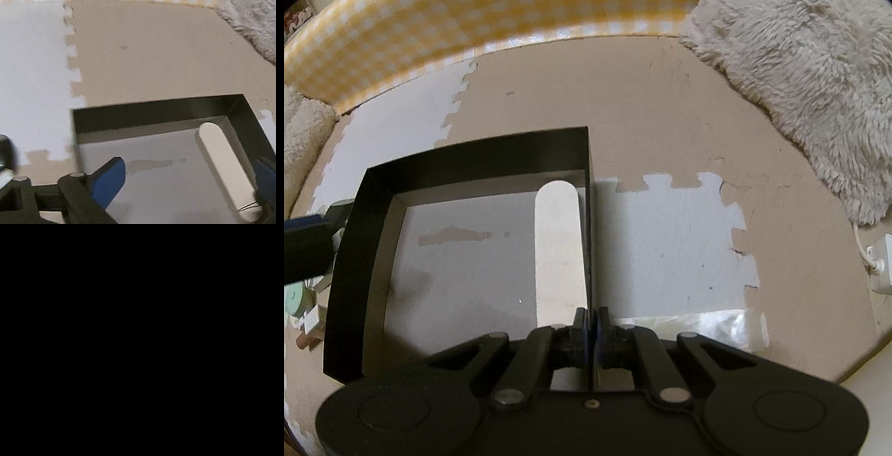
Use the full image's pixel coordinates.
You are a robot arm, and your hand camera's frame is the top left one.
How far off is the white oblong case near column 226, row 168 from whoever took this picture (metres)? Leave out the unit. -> 0.291
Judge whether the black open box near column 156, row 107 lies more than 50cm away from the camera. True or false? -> false
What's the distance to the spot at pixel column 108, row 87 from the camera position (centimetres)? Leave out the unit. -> 34.6
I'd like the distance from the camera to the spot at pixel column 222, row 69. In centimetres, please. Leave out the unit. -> 41.9
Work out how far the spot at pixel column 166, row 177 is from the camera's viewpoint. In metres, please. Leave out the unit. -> 0.286
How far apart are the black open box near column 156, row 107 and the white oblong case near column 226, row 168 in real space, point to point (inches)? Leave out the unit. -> 4.4
